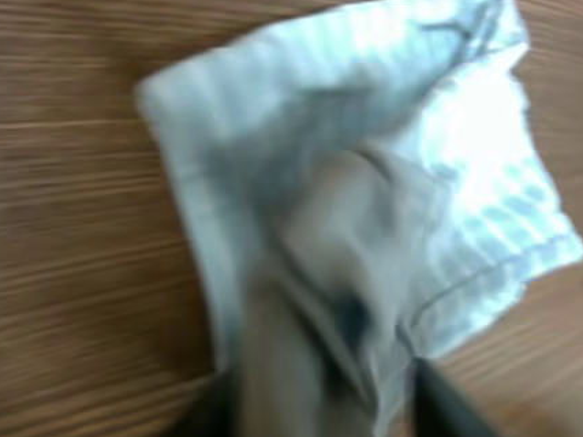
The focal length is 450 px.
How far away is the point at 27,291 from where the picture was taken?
0.389 feet

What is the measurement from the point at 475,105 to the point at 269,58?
8.9cm

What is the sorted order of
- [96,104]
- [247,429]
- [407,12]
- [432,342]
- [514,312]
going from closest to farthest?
[247,429] → [96,104] → [407,12] → [432,342] → [514,312]

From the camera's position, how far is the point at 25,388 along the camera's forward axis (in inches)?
4.88

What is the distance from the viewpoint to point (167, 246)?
0.437 feet

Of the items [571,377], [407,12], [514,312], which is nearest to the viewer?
[407,12]

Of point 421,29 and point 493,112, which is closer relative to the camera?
point 421,29

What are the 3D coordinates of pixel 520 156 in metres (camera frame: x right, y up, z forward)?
(0.105, 0.028, 0.193)

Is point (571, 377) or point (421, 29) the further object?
point (571, 377)

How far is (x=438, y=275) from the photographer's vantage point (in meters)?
0.173

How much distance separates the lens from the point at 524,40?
18.6cm

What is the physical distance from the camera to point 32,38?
0.106 m

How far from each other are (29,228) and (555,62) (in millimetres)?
227

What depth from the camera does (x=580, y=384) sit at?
0.317m

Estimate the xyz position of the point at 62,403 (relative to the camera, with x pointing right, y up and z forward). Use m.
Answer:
(-0.064, -0.052, 0.130)

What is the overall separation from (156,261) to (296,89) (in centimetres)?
6.6

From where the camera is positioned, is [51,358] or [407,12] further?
[407,12]

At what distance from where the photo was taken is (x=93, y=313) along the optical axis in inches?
5.02

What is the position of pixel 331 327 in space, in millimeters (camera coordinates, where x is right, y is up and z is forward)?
(10, -27, 108)

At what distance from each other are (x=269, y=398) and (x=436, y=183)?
104 millimetres

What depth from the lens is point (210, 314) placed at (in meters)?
0.146

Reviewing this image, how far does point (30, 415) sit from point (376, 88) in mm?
143

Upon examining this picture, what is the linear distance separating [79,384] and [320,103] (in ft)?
0.359
